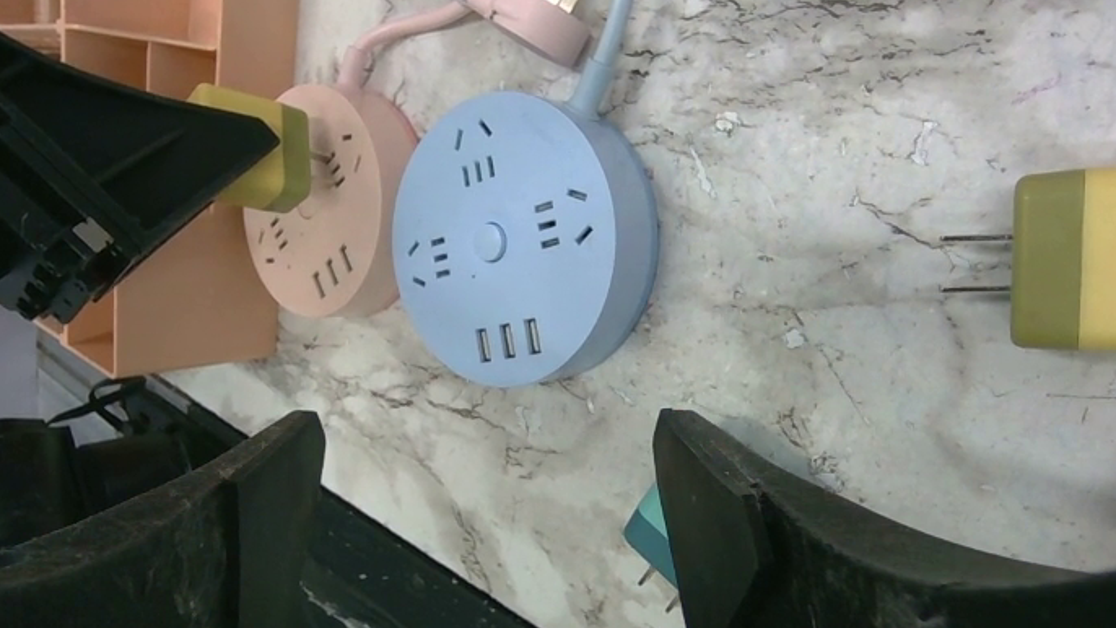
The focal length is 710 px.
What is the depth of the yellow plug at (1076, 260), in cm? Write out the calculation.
True size ≈ 4.0 cm
Opposite edges: (1076, 171), (1076, 348)
Apparent size = 348 - 171 = 177 px
Depth = focal length × true size / apparent size = 710 × 4.0 / 177 = 16.0 cm
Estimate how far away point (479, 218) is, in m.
0.26
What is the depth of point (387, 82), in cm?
32.7
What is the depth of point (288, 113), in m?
0.29
